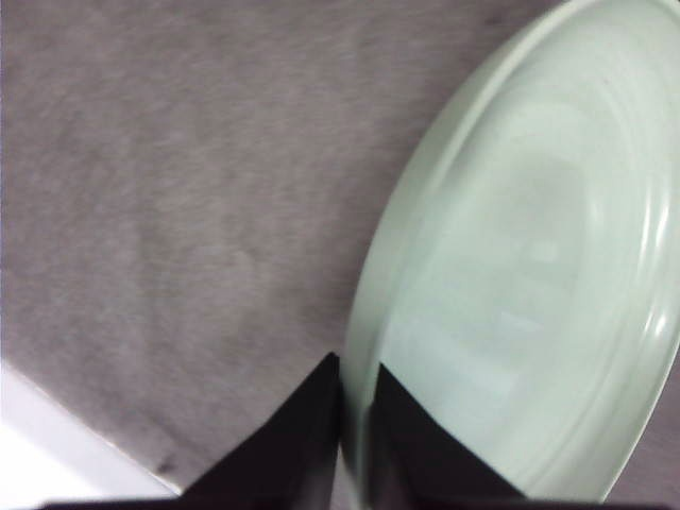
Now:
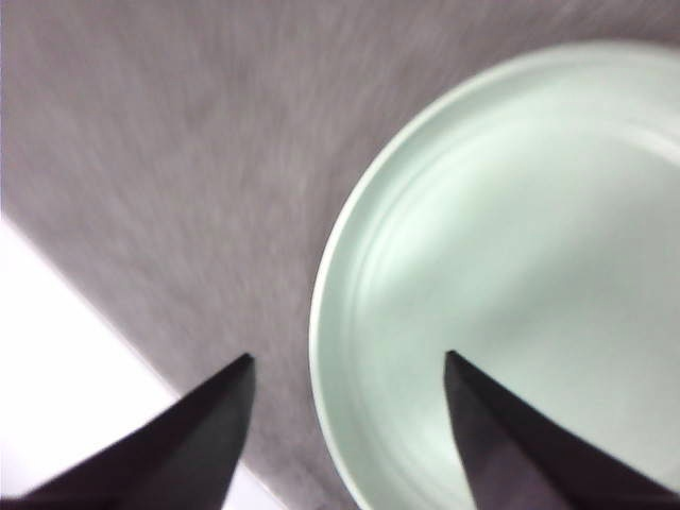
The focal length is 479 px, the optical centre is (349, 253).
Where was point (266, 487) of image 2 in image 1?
[111, 443]
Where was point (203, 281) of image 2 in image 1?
[27, 243]
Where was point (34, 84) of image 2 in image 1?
out of view
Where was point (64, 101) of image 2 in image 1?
out of view
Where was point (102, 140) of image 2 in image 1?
out of view
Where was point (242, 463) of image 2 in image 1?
[84, 423]
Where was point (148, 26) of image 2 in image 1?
out of view
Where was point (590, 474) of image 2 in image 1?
on the gripper
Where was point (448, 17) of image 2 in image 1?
out of view
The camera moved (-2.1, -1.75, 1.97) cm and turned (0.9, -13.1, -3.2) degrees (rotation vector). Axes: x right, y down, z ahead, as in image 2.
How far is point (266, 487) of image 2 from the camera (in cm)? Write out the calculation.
Match in image 1: (111, 443)
Lens distortion: small
Corrected for the turn = (111, 443) rotated by (-0.9, 13.1, 3.2) degrees = (225, 426)
Disparity in y = 426 - 487 = -61 px
Pixels from centre = 426 - 253 = 173 px
Depth = (focal length * move down - pixels from centre * move ahead) / disparity = (479 * (-1.75) - 173 * 1.97) / (-61) = (-838.25 - 340.81) / (-61) = -1179.06 / (-61) = 19.3 cm
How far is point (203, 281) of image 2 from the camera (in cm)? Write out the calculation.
Match in image 1: (27, 243)
Lens distortion: small
Corrected for the turn = (27, 243) rotated by (-0.9, 13.1, 3.2) degrees = (168, 238)
Disparity in y = 238 - 281 = -43 px
Pixels from centre = 238 - 253 = -15 px
Depth = (focal length * move down - pixels from centre * move ahead) / disparity = (479 * (-1.75) - (-15) * 1.97) / (-43) = (-838.25 - (-29.55)) / (-43) = -808.7 / (-43) = 18.8 cm
